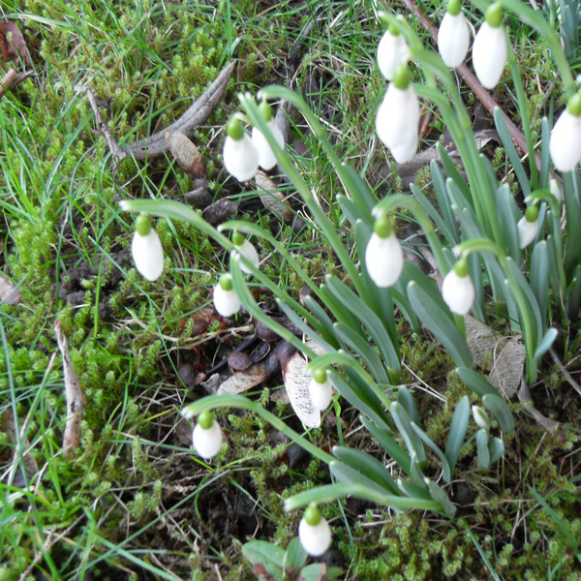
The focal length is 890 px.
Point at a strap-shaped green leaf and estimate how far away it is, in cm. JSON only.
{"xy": [457, 433], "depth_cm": 31.7}
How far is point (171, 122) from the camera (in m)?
0.477
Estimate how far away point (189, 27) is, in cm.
49.7
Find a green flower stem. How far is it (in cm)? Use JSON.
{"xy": [303, 184], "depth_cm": 30.3}
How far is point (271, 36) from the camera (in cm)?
51.0
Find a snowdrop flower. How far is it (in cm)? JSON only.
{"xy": [400, 117], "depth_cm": 27.2}
